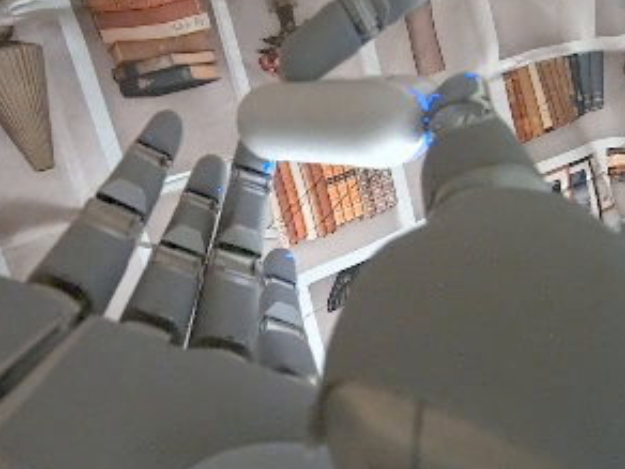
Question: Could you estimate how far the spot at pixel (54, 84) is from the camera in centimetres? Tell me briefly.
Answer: Approximately 47.5 cm.

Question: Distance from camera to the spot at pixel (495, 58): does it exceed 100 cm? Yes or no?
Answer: no

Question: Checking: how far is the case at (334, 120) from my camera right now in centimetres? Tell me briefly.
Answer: Around 13.1 cm.

